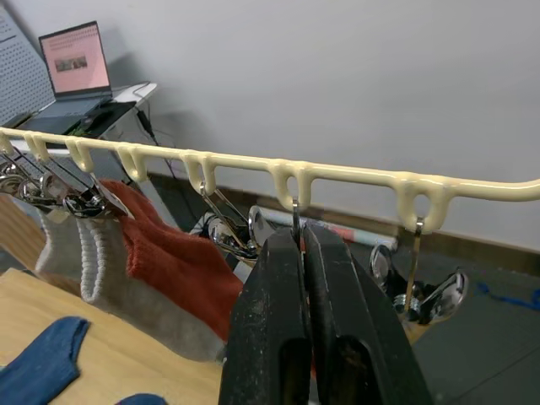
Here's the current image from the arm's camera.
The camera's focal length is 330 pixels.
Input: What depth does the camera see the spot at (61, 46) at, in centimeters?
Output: It's roughly 118 cm from the lens.
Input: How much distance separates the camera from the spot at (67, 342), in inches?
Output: The camera is 15 in from the spot at (67, 342).
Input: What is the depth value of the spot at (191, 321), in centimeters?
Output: Approximately 24 cm.
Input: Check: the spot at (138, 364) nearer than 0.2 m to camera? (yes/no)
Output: No
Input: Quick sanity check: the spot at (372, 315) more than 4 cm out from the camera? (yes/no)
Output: Yes
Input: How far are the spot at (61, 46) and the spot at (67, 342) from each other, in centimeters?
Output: ~121 cm
